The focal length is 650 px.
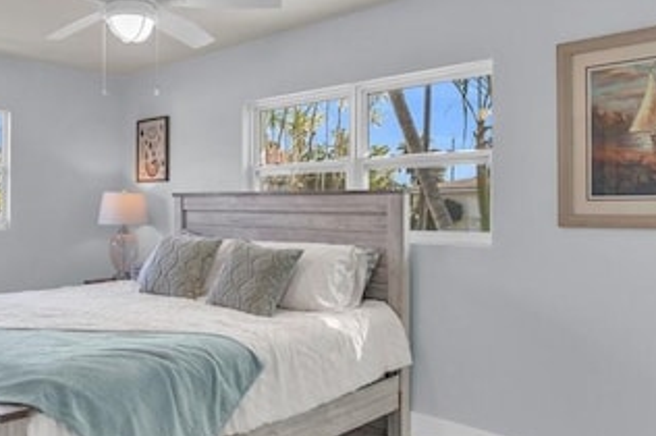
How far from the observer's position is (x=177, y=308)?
333cm

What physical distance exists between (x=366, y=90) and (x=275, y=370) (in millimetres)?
1906

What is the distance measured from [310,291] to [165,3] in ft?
5.22

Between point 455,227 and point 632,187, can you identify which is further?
point 455,227

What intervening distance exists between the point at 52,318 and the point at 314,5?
221 centimetres

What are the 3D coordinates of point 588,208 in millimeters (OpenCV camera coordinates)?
(1146, -44, 3025)

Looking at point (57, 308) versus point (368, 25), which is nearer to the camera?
point (57, 308)

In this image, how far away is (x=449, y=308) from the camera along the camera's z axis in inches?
138

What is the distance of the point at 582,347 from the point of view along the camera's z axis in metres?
3.07

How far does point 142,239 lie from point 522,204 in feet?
10.8

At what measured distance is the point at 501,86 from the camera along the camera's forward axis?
3306 millimetres

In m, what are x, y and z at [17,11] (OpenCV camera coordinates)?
(-1.84, -1.22, 3.70)

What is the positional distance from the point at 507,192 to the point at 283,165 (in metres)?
1.67

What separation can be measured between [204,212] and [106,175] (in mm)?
1444

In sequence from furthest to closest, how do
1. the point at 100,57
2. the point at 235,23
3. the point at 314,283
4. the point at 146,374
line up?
1. the point at 100,57
2. the point at 235,23
3. the point at 314,283
4. the point at 146,374

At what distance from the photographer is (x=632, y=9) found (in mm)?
2909

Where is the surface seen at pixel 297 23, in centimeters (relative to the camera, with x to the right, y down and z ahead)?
(-20, -123, 413)

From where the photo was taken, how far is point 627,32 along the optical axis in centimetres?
291

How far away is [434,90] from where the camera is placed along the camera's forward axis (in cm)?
368

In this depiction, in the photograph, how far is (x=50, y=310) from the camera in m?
3.14

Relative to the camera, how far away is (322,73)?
162 inches

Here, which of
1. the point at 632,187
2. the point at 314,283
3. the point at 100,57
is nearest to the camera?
the point at 632,187

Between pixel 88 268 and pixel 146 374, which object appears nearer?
pixel 146 374
